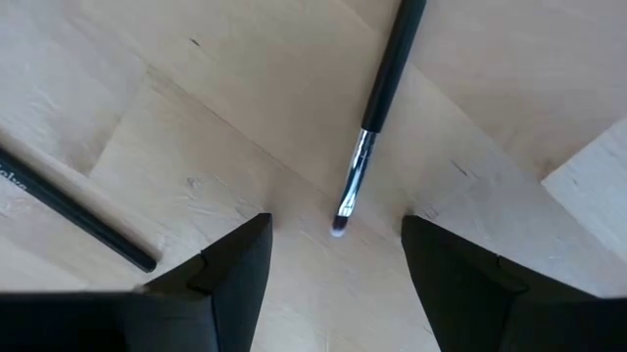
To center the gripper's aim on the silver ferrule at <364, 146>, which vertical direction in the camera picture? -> Up.
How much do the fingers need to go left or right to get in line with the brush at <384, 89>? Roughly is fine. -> Right by 1 cm.
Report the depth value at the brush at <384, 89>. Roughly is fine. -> 9 cm.
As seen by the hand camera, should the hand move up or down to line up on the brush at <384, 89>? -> Up.
